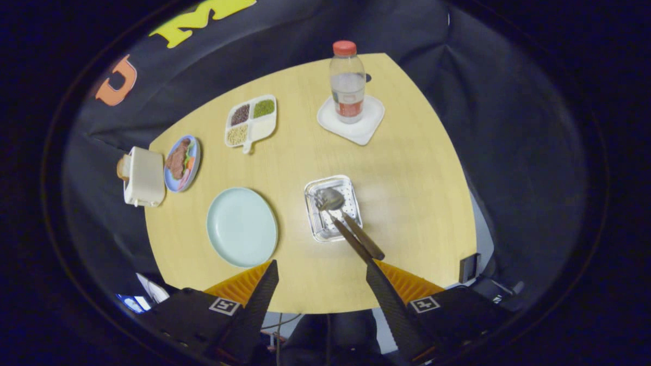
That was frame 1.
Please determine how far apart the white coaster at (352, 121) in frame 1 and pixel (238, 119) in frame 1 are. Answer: 12.7 inches
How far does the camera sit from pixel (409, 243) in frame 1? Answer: 11.5 inches
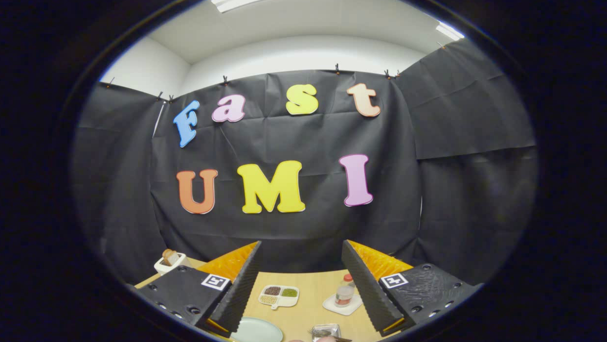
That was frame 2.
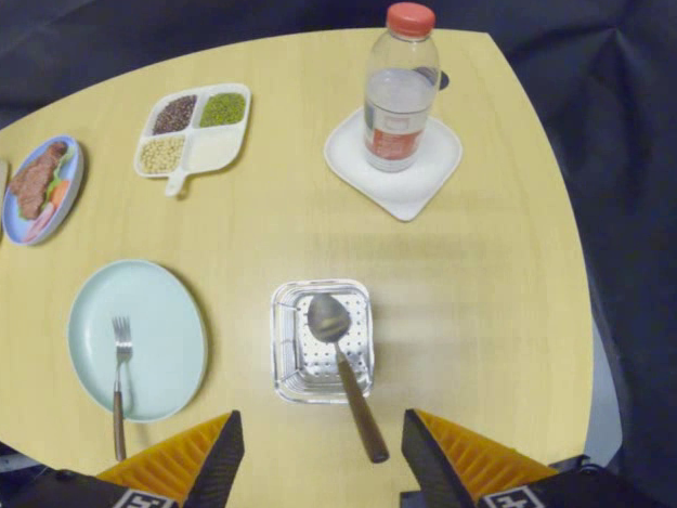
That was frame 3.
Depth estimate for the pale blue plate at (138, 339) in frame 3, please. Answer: 13.4 inches
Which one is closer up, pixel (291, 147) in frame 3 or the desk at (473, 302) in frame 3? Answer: the desk at (473, 302) in frame 3
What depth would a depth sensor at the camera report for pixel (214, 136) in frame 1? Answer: 17.9 inches
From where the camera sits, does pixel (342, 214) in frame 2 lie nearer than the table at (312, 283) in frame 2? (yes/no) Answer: no
